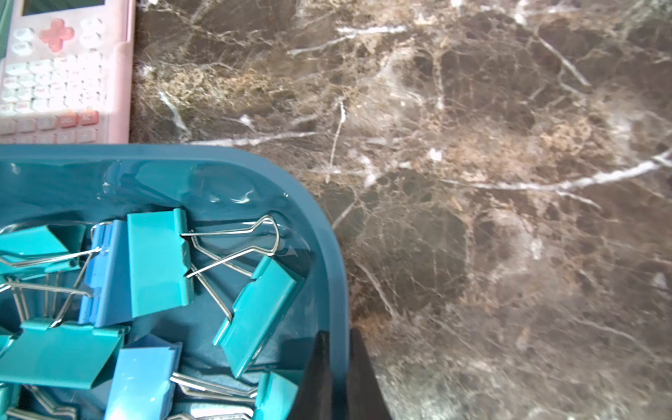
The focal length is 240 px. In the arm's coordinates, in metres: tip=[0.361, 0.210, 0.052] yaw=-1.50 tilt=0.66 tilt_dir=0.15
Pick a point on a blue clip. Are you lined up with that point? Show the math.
Blue clip: pixel (106, 309)
Where the gripper would land if lowered vertically: (334, 344)
Gap right in the picture ≈ -0.125 m
Gap up in the picture ≈ 0.005 m
Picture right, in the arm's axes = (cos(yaw), sin(yaw)) = (cos(-1.50), sin(-1.50)) = (0.071, -0.997)
Picture up, in the arm's axes = (-sin(yaw), cos(yaw)) = (0.997, 0.071)
Move = gap right · picture right + gap up · picture up = -0.125 · (0.071, -0.997) + 0.005 · (0.997, 0.071) = (-0.004, 0.125) m
Target = tip + move = (0.361, 0.210) + (-0.004, 0.125) = (0.357, 0.335) m
Distance to move = √((-0.004)² + 0.125²) = 0.125 m
Lined up (within 0.02 m)? 0.125 ≥ 0.02, so no
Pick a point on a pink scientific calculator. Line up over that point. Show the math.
Pink scientific calculator: pixel (68, 58)
Where the gripper would land if lowered vertically: (334, 344)
Gap right in the picture ≈ -0.172 m
Gap up in the picture ≈ 0.147 m
Picture right, in the arm's axes = (cos(yaw), sin(yaw)) = (cos(-1.50), sin(-1.50)) = (0.071, -0.997)
Picture up, in the arm's axes = (-sin(yaw), cos(yaw)) = (0.997, 0.071)
Move = gap right · picture right + gap up · picture up = -0.172 · (0.071, -0.997) + 0.147 · (0.997, 0.071) = (0.134, 0.182) m
Target = tip + move = (0.361, 0.210) + (0.134, 0.182) = (0.495, 0.392) m
Distance to move = √(0.134² + 0.182²) = 0.226 m
Already lined up (within 0.02 m)? 0.226 ≥ 0.02, so no
